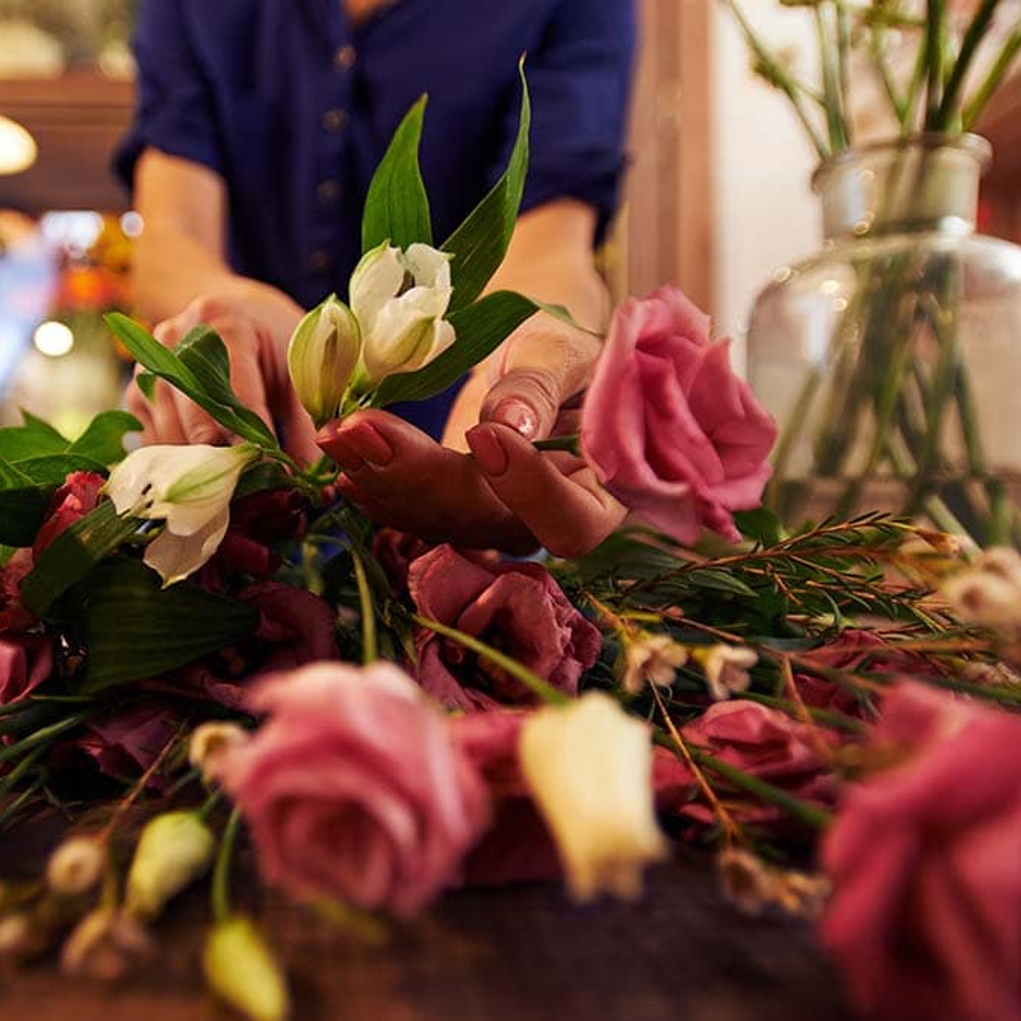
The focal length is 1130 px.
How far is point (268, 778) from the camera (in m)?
0.21
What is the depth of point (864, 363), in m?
0.66
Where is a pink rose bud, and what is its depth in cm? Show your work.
Location: (675, 421)
Endpoints: (636, 298), (710, 530)
Size in the image = sqrt((710 - 636)**2 + (530 - 298)**2) = 244 px
Actual size ~ 6.1 cm
Depth = focal length * actual size / size in the image = 1130 * 6.1 / 244 = 28.2 cm
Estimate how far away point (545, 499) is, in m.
0.31
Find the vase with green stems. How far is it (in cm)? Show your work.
Location: (914, 357)
Endpoints: (872, 150), (958, 534)
Size in the image = sqrt((958 - 872)**2 + (534 - 150)**2) = 394 px
Actual size ~ 22.8 cm
Depth = focal length * actual size / size in the image = 1130 * 22.8 / 394 = 65.4 cm
